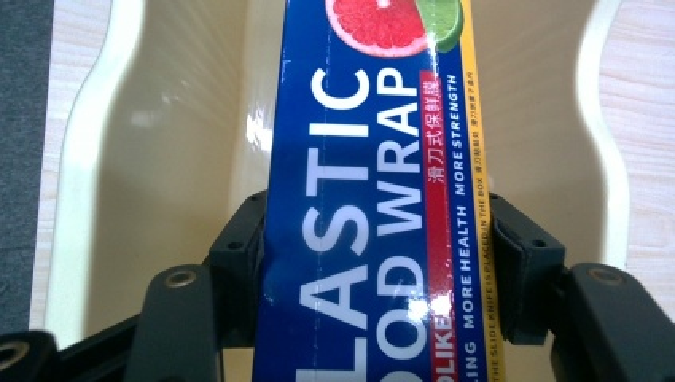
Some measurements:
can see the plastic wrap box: Yes.
